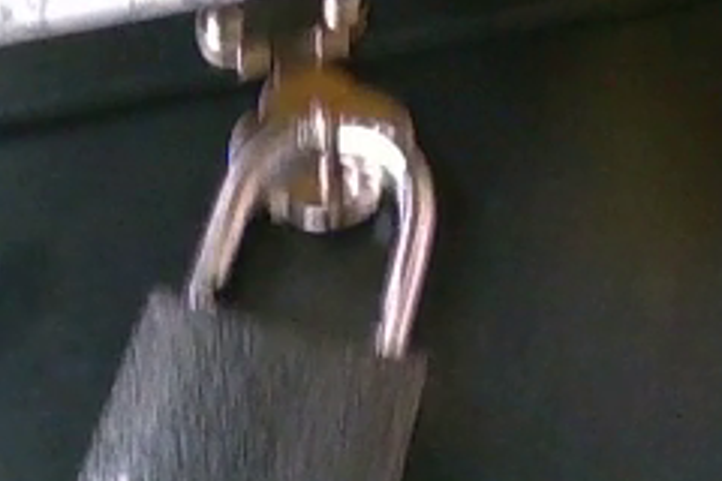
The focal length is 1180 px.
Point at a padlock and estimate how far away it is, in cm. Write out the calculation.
Pixel: (251, 437)
Endpoints: (144, 311), (418, 393)
Size in the image = √((418 - 144)² + (393 - 311)²) = 286 px
True size ≈ 3.0 cm
Distance = focal length × true size / size in the image = 1180 × 3.0 / 286 = 12.4 cm
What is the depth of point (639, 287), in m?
0.141
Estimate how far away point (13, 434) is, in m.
0.131
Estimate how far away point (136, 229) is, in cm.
14.4
